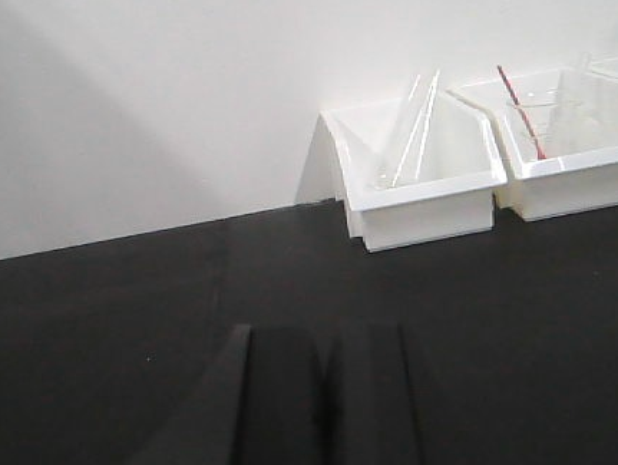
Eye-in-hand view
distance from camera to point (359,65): 0.856 m
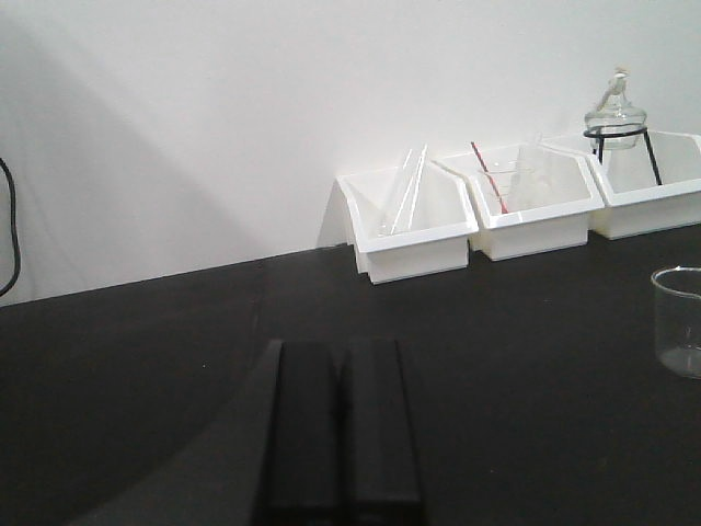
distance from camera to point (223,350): 0.600 m
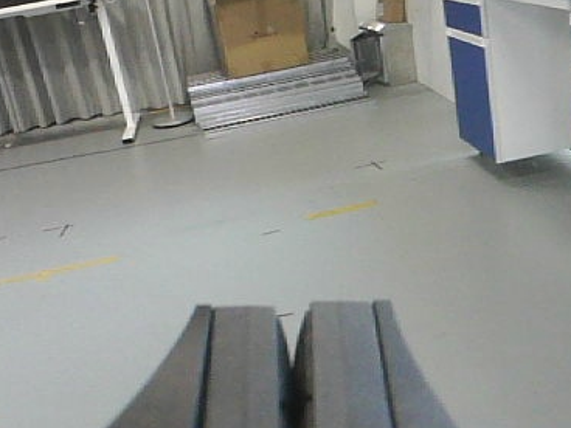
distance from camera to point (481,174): 2.874 m
